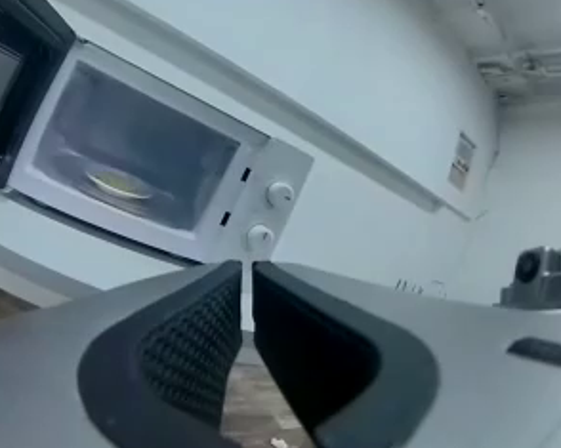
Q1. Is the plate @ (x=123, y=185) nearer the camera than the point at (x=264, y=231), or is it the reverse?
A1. the plate @ (x=123, y=185)

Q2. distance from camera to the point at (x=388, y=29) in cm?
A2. around 185.6cm

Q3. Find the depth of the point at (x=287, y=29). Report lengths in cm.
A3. around 148.3cm

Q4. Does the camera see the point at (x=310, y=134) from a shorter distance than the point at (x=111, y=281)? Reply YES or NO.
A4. NO

